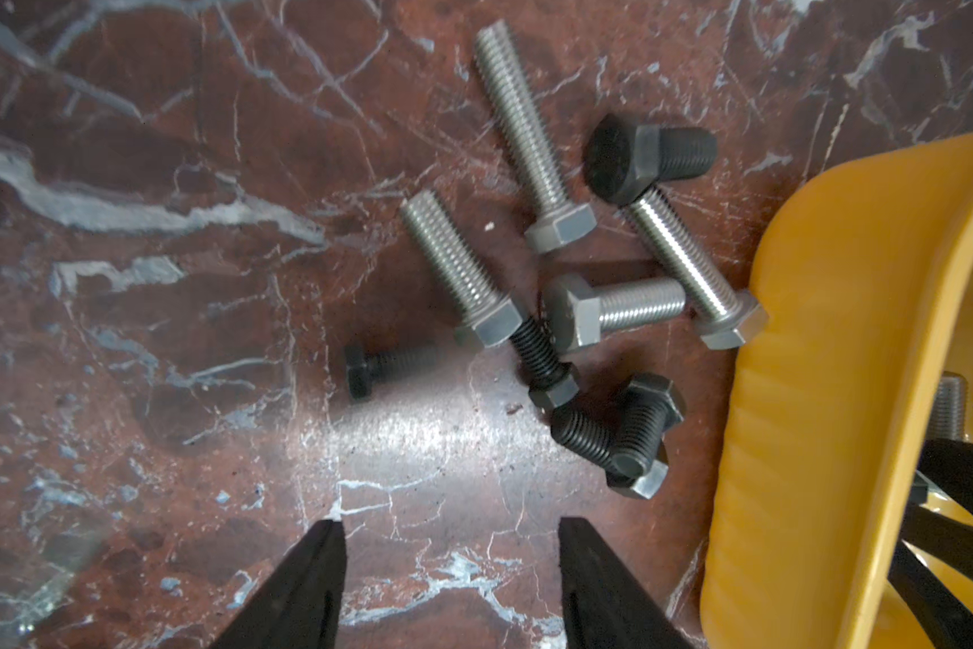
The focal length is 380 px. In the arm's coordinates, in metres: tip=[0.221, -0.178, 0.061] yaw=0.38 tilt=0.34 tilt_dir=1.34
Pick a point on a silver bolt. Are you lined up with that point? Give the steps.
Silver bolt: pixel (493, 313)
Going straight down, the gripper lands at: (423, 436)
Error right in the picture ≈ 0.019 m
Error up in the picture ≈ 0.048 m
Picture right, in the arm's axes = (cos(yaw), sin(yaw)) = (cos(0.38), sin(0.38)) = (0.929, 0.371)
Picture up, in the arm's axes = (-sin(yaw), cos(yaw)) = (-0.371, 0.929)
Move = error right × picture right + error up × picture up = 0.019 × (0.929, 0.371) + 0.048 × (-0.371, 0.929) = (0.000, 0.052) m
Goal = tip + move = (0.221, -0.178) + (0.000, 0.052) = (0.221, -0.126) m
Length of the move = √(0.000² + 0.052²) = 0.052 m
Lined up (within 0.02 m)? 0.052 ≥ 0.02, so no
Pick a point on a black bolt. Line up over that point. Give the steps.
Black bolt: pixel (636, 155)
Going straight down, the gripper lands at: (423, 436)
Error right in the picture ≈ 0.062 m
Error up in the picture ≈ 0.091 m
Picture right, in the arm's axes = (cos(yaw), sin(yaw)) = (cos(0.38), sin(0.38)) = (0.929, 0.371)
Picture up, in the arm's axes = (-sin(yaw), cos(yaw)) = (-0.371, 0.929)
Move = error right × picture right + error up × picture up = 0.062 × (0.929, 0.371) + 0.091 × (-0.371, 0.929) = (0.024, 0.108) m
Goal = tip + move = (0.221, -0.178) + (0.024, 0.108) = (0.245, -0.070) m
Length of the move = √(0.024² + 0.108²) = 0.111 m
Lined up to begin with (within 0.02 m)? 0.111 ≥ 0.02, so no
